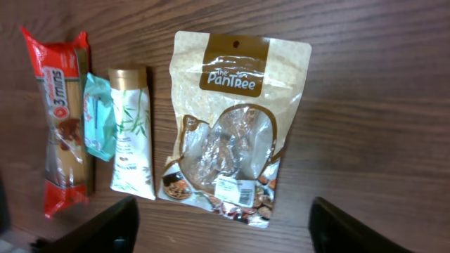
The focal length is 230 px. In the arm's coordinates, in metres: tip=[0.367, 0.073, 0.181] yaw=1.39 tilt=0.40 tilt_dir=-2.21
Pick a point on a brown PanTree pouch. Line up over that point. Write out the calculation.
Brown PanTree pouch: at (238, 73)
Going straight down, the gripper lands at: (279, 119)
Gap right in the picture ~ -0.047 m
Gap up in the picture ~ 0.050 m
Picture right, in the arm's axes = (cos(yaw), sin(yaw)) = (cos(1.39), sin(1.39)) = (0.180, 0.984)
Picture up, in the arm's axes = (-sin(yaw), cos(yaw)) = (-0.984, 0.180)
Move = gap right * picture right + gap up * picture up = -0.047 * (0.180, 0.984) + 0.050 * (-0.984, 0.180) = (-0.058, -0.037) m
New position = tip + move = (0.367, 0.073) + (-0.058, -0.037) = (0.309, 0.036) m
Length of the move = sqrt((-0.058)**2 + (-0.037)**2) = 0.069 m
Lined up before moving (within 0.02 m)? 0.069 >= 0.02, so no
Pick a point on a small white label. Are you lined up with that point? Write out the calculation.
Small white label: at (235, 190)
Going straight down, the gripper lands at: (279, 119)
Gap right in the picture ~ -0.046 m
Gap up in the picture ~ -0.091 m
Picture right, in the arm's axes = (cos(yaw), sin(yaw)) = (cos(1.39), sin(1.39)) = (0.180, 0.984)
Picture up, in the arm's axes = (-sin(yaw), cos(yaw)) = (-0.984, 0.180)
Move = gap right * picture right + gap up * picture up = -0.046 * (0.180, 0.984) + (-0.091) * (-0.984, 0.180) = (0.081, -0.062) m
New position = tip + move = (0.367, 0.073) + (0.081, -0.062) = (0.448, 0.011) m
Length of the move = sqrt(0.081**2 + (-0.062)**2) = 0.102 m
Lined up (within 0.02 m)? 0.102 >= 0.02, so no
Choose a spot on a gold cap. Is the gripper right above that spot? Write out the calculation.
Gold cap: at (127, 74)
Going straight down, the gripper lands at: (279, 119)
Gap right in the picture ~ -0.187 m
Gap up in the picture ~ 0.048 m
Picture right, in the arm's axes = (cos(yaw), sin(yaw)) = (cos(1.39), sin(1.39)) = (0.180, 0.984)
Picture up, in the arm's axes = (-sin(yaw), cos(yaw)) = (-0.984, 0.180)
Move = gap right * picture right + gap up * picture up = -0.187 * (0.180, 0.984) + 0.048 * (-0.984, 0.180) = (-0.081, -0.175) m
New position = tip + move = (0.367, 0.073) + (-0.081, -0.175) = (0.286, -0.102) m
Length of the move = sqrt((-0.081)**2 + (-0.175)**2) = 0.193 m
Lined up (within 0.02 m)? 0.193 >= 0.02, so no
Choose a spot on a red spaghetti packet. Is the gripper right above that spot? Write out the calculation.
Red spaghetti packet: at (60, 60)
Going straight down, the gripper lands at: (279, 119)
Gap right in the picture ~ -0.305 m
Gap up in the picture ~ 0.067 m
Picture right, in the arm's axes = (cos(yaw), sin(yaw)) = (cos(1.39), sin(1.39)) = (0.180, 0.984)
Picture up, in the arm's axes = (-sin(yaw), cos(yaw)) = (-0.984, 0.180)
Move = gap right * picture right + gap up * picture up = -0.305 * (0.180, 0.984) + 0.067 * (-0.984, 0.180) = (-0.121, -0.288) m
New position = tip + move = (0.367, 0.073) + (-0.121, -0.288) = (0.246, -0.215) m
Length of the move = sqrt((-0.121)**2 + (-0.288)**2) = 0.312 m
Lined up (within 0.02 m)? 0.312 >= 0.02, so no
